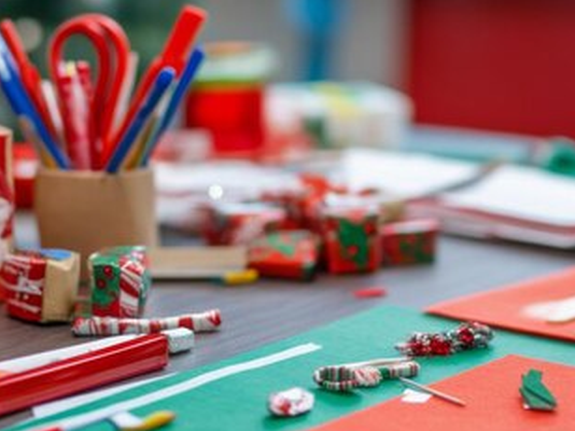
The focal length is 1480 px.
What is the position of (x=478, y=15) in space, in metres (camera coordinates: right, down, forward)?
(0.45, -0.47, 3.54)

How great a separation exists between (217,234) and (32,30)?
184 cm

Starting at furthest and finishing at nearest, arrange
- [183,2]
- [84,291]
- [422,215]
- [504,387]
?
[183,2]
[422,215]
[84,291]
[504,387]

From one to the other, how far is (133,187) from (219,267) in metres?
0.11

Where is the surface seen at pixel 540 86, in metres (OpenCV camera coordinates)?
(0.58, -0.30, 3.46)

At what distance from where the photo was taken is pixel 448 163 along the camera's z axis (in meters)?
1.87

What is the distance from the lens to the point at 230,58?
196 cm

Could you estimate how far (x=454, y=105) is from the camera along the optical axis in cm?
356

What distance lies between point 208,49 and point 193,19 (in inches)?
25.2

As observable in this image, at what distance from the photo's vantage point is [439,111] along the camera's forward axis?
3580mm

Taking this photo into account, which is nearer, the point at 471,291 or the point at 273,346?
the point at 273,346

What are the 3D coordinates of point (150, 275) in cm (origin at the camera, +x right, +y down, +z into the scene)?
(-12, 5, 128)

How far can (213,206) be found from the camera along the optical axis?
1.47 metres

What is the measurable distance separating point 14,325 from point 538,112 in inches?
97.1

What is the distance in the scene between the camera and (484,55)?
3528 mm

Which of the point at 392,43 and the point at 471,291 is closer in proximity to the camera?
the point at 471,291

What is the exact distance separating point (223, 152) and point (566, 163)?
0.44 metres

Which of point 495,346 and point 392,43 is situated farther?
point 392,43

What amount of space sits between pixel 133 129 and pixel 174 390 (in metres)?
0.38

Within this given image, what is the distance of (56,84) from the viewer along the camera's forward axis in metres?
1.33

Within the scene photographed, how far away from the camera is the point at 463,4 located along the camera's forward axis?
3.58 metres

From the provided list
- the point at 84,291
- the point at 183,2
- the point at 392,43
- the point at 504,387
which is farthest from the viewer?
the point at 392,43

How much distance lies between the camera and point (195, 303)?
4.10 ft
